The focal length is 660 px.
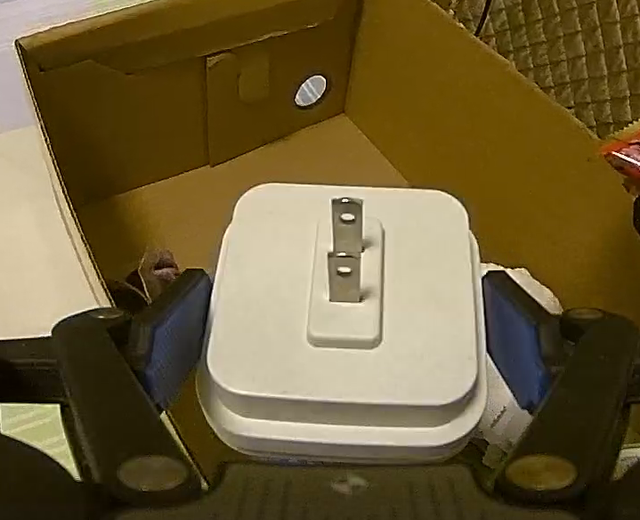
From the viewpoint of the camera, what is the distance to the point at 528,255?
359mm

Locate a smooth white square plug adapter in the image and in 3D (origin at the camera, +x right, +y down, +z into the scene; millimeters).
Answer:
(344, 314), at (5, 11, 131)

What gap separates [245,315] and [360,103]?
0.333m

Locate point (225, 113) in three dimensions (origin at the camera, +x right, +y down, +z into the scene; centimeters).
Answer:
(-5.8, -8.8, 39.6)

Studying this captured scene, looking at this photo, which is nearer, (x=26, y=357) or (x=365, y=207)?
(x=26, y=357)

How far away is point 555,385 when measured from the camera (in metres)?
0.082

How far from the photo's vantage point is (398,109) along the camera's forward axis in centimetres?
40.6

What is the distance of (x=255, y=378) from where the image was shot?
0.126 metres

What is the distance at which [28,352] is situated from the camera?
96mm

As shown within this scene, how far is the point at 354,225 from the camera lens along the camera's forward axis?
5.48 inches

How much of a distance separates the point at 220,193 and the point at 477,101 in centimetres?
16.8

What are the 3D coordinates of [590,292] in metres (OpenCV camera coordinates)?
(0.138, 0.021, 0.325)

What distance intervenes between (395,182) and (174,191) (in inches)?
5.61

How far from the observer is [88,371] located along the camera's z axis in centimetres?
8.7

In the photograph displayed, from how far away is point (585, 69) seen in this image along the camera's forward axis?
729mm

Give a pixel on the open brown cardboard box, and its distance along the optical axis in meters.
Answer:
[455,92], 0.351 meters

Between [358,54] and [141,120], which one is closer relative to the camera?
[141,120]

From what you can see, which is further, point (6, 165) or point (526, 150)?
point (6, 165)

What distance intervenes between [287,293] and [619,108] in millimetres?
693
